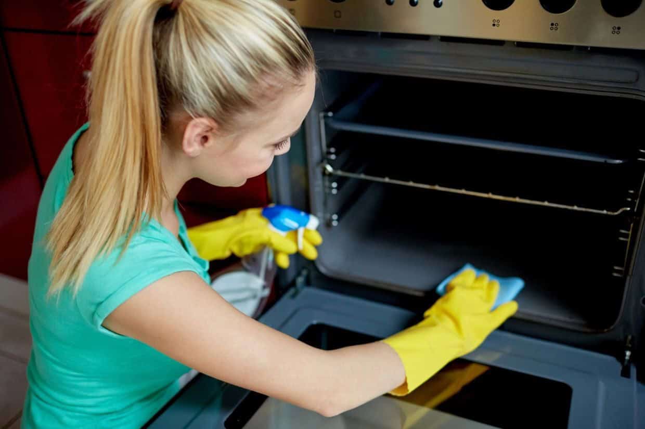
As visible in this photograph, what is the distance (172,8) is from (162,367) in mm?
629

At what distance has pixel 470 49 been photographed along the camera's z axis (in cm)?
98

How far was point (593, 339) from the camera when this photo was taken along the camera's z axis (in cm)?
115

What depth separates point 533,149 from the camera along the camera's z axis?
1.05 meters

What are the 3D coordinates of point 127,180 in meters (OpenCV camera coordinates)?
(-0.24, -0.04, 0.78)

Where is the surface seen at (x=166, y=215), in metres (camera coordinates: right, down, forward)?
(-0.27, 0.00, 1.09)

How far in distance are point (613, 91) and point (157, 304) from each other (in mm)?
719

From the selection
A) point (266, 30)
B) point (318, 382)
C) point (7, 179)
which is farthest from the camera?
point (7, 179)

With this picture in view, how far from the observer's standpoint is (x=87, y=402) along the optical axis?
1051mm

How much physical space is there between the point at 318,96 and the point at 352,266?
15.4 inches

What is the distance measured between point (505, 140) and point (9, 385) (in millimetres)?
1447

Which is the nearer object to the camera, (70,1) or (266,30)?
(266,30)

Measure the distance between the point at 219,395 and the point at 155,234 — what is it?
0.34 metres

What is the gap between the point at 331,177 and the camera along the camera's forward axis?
1339mm

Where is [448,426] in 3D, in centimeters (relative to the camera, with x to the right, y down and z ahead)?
(21, 35, 102)

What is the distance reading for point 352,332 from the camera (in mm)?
1230

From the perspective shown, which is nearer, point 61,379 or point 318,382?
point 318,382

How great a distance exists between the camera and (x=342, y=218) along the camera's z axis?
1475 mm

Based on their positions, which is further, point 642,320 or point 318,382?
point 642,320

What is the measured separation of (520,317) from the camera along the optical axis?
1197mm

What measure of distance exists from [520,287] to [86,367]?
2.67 feet

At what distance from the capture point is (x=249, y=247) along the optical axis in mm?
1319

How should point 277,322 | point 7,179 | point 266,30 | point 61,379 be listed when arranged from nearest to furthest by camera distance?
point 266,30 → point 61,379 → point 277,322 → point 7,179
